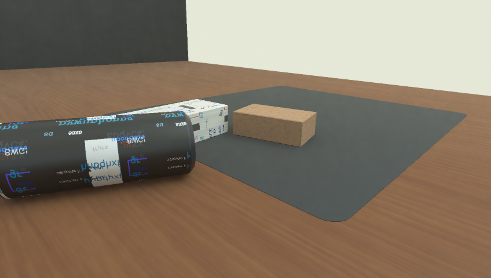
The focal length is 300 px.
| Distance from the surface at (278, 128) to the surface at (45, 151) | 213 mm |
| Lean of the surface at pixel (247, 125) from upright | 0° |
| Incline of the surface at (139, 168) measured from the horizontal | 72° |
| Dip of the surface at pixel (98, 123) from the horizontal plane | 21° |
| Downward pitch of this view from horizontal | 19° |
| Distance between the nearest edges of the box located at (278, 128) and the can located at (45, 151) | 90 mm |
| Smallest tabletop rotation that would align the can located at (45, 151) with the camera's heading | 69° |
